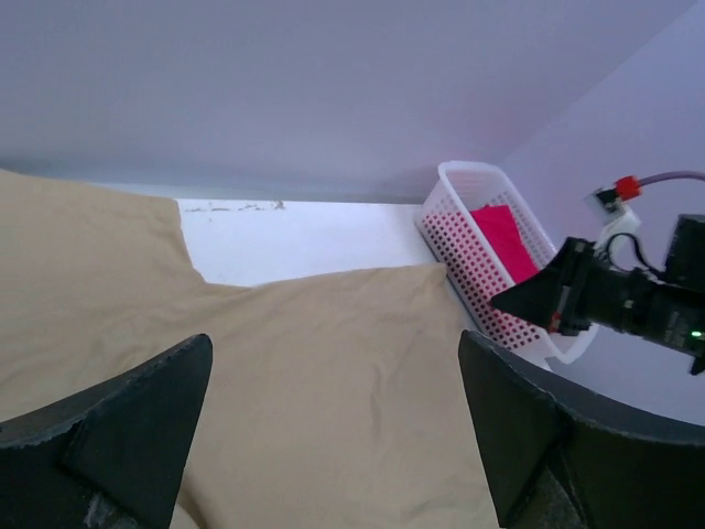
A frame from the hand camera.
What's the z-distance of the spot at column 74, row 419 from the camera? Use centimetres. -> Looks like 8 centimetres.
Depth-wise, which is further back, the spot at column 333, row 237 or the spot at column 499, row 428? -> The spot at column 333, row 237 is farther.
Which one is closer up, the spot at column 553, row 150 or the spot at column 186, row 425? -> That would be the spot at column 186, row 425.
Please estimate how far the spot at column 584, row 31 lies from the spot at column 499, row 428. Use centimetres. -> That's roughly 64 centimetres.
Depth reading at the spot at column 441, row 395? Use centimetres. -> The depth is 55 centimetres.
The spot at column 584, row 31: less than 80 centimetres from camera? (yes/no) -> Yes
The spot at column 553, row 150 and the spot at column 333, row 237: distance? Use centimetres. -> The distance is about 49 centimetres.
